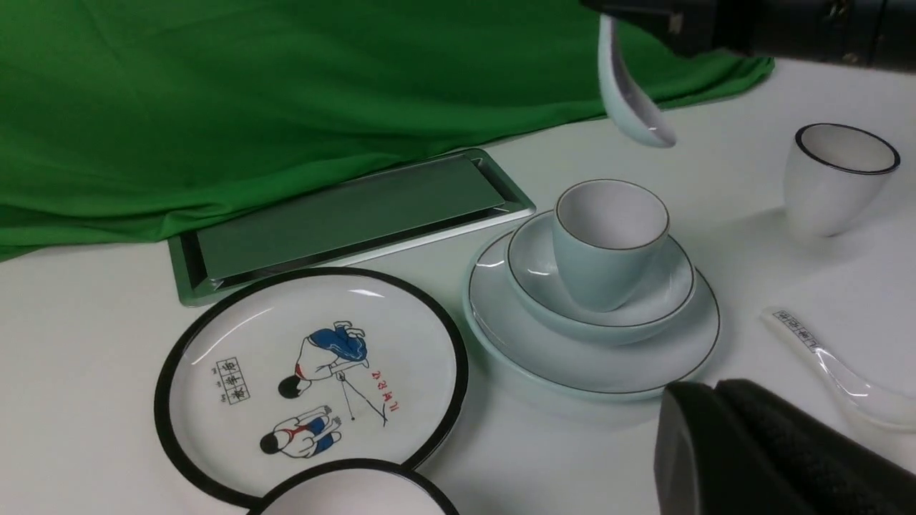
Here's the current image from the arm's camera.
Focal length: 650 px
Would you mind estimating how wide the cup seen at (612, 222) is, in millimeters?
Approx. 70mm

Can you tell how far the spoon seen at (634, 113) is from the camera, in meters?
Approx. 0.278m

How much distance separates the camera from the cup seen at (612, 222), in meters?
Approx. 0.445m

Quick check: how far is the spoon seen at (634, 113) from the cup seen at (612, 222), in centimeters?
Approx. 17.4cm

